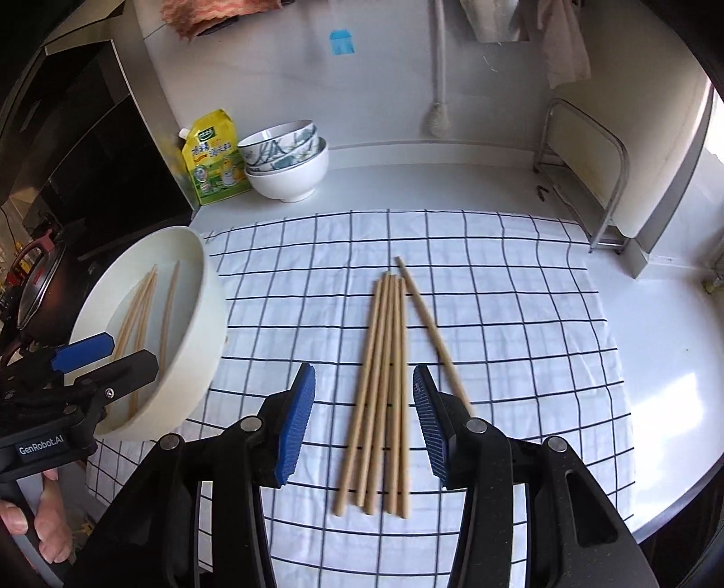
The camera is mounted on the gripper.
Question: Which is nearest the camera out of the point at (435, 271) and the point at (450, 179)?
Answer: The point at (435, 271)

Question: Is the point at (277, 182) farther from the camera than the point at (435, 183), or is it the other way around?
Answer: The point at (435, 183)

Question: Need depth of the point at (151, 201) from the camera.
Answer: 41.5 cm

Question: Can you tell how far the point at (130, 240) is from the camera?
Answer: 47.8 cm

